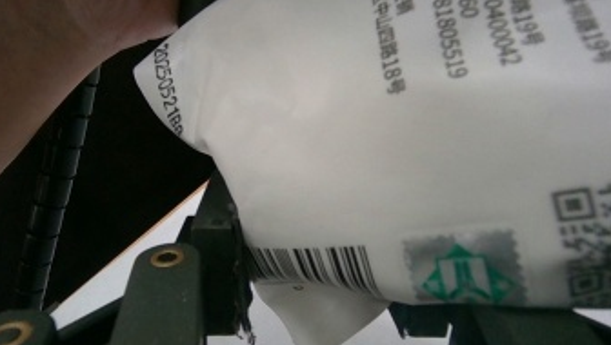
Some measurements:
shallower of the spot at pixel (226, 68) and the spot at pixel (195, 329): spot at pixel (195, 329)
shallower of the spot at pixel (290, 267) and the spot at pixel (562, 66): spot at pixel (562, 66)
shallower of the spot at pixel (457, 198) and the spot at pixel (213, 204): spot at pixel (457, 198)
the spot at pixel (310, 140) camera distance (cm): 6.6
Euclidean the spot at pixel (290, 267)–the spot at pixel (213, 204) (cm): 2.1
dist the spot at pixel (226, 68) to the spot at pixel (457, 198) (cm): 4.8
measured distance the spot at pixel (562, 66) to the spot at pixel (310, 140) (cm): 3.6
